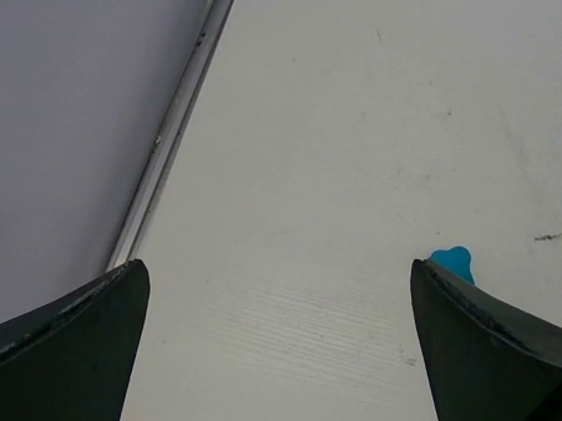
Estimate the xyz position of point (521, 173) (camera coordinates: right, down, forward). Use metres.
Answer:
(0.253, -0.039, 0.506)

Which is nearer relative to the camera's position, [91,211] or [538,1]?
[91,211]

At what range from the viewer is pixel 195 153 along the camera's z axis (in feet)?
1.804

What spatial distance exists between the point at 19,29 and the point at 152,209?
8.91 inches

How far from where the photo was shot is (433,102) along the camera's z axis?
0.549 m

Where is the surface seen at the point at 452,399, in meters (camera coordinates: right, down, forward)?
(0.039, 0.043, 0.108)

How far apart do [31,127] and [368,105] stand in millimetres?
343

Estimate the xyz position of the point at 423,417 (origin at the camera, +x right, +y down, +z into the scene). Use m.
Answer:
(0.126, 0.183, 0.426)

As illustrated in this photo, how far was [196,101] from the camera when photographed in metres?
0.579

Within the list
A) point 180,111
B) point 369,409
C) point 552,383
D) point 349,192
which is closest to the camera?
point 552,383

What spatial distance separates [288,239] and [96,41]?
0.258 meters

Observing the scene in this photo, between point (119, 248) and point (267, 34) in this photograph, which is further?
point (267, 34)

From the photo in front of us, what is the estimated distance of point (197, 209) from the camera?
1.716ft

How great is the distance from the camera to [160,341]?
1.552 feet

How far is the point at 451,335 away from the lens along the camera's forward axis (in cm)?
10.9

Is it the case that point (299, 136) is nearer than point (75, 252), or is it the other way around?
point (75, 252)

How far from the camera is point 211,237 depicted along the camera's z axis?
0.509 m

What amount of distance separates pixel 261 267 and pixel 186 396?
139 millimetres

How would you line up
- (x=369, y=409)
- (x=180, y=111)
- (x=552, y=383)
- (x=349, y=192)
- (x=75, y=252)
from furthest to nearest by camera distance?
(x=180, y=111) → (x=349, y=192) → (x=75, y=252) → (x=369, y=409) → (x=552, y=383)

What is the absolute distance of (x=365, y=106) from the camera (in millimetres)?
554

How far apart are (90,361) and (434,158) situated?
18.54 inches

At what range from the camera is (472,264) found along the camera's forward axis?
0.474 m

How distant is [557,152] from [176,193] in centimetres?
41.2
